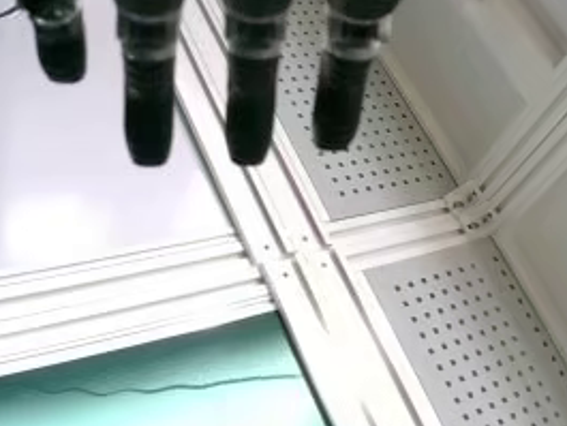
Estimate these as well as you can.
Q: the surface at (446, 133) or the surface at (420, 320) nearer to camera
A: The surface at (420, 320), by the look of it.
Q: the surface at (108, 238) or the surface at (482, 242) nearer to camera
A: The surface at (108, 238), by the look of it.
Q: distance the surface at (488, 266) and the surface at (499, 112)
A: Just about 20.4 cm.
